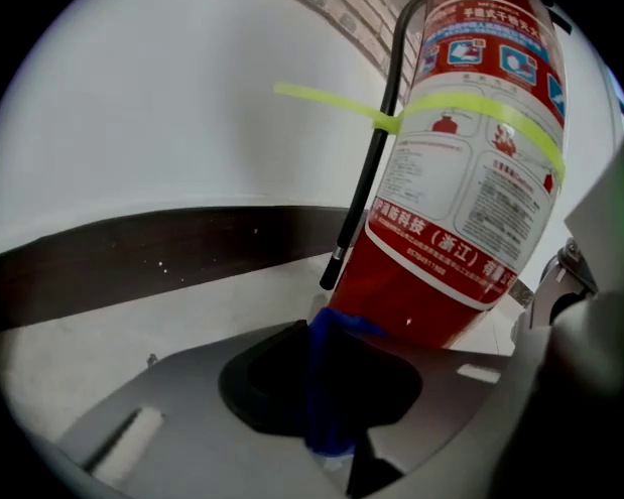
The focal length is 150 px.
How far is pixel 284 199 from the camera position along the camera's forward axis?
6.99 inches

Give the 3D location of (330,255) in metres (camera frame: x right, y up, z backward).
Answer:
(0.035, -0.012, -0.289)

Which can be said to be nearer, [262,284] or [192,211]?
[192,211]

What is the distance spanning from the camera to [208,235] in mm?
134

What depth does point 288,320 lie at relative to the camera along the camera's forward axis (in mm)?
156

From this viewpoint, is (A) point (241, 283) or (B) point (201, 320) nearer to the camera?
(B) point (201, 320)

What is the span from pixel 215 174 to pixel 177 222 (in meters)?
0.054

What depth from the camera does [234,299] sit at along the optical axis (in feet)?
0.513

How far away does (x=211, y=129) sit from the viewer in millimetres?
100

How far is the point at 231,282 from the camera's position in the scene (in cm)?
17.4

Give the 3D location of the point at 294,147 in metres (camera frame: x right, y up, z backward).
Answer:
(-0.021, 0.122, -0.161)

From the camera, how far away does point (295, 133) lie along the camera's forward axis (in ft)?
0.508

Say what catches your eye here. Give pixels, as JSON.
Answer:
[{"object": "blue cloth", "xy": [325, 397]}]

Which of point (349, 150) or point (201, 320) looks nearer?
point (201, 320)

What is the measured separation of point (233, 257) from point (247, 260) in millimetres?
20

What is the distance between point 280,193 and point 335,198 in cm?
9.9

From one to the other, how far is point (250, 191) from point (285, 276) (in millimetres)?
122

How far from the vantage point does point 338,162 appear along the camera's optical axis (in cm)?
21.3
